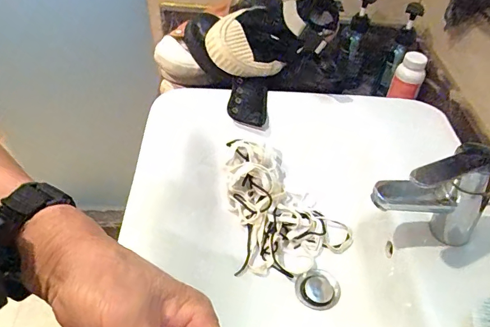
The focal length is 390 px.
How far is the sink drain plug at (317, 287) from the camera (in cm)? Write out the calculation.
Edges: (294, 290), (340, 290)
Actual span ≈ 6.2 cm
Span in pixels = 340 − 294 = 46 px
Distance = focal length × actual span / span in pixels = 390 × 6.2 / 46 = 52.6 cm
